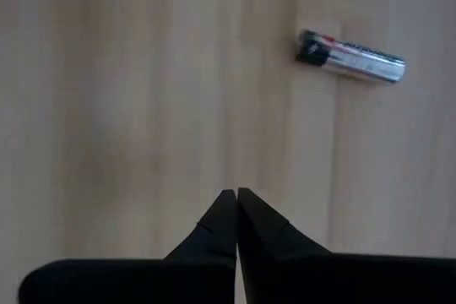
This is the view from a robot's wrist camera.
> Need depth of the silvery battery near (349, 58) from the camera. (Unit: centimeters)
13.9 centimeters
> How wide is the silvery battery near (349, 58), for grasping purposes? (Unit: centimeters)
1.5 centimeters
